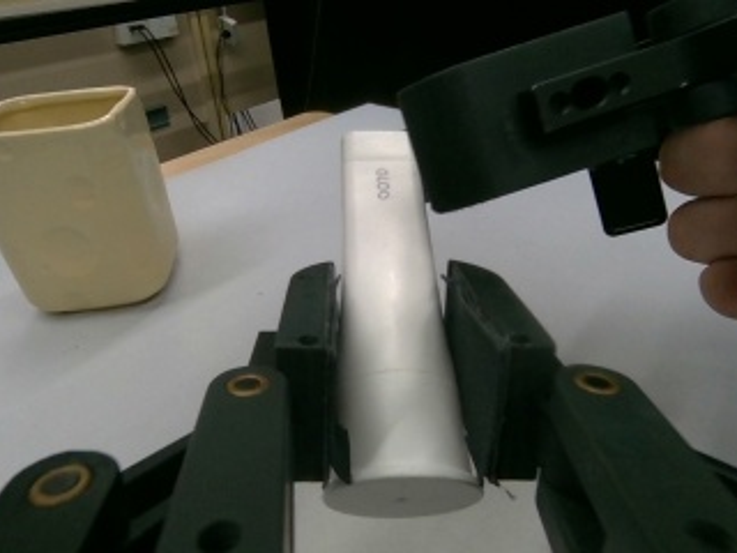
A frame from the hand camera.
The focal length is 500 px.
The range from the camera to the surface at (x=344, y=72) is 133.7 cm.
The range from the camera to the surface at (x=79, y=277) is 26.3 cm.
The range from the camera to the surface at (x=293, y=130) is 59.5 cm.
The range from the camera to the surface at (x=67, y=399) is 22.9 cm.
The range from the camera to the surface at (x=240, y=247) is 34.1 cm.
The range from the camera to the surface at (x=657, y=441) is 5.5 cm.
